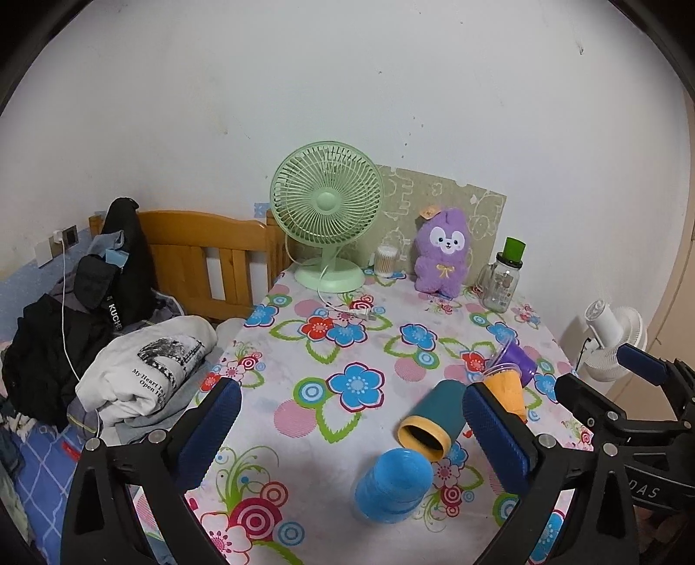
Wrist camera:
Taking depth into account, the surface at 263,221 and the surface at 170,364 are 45.0 cm apart.
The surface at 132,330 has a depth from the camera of 63.0 cm.
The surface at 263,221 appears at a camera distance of 69.5 cm.
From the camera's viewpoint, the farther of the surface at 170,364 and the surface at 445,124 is the surface at 445,124.
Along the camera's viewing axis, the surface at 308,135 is 58.1 cm out.
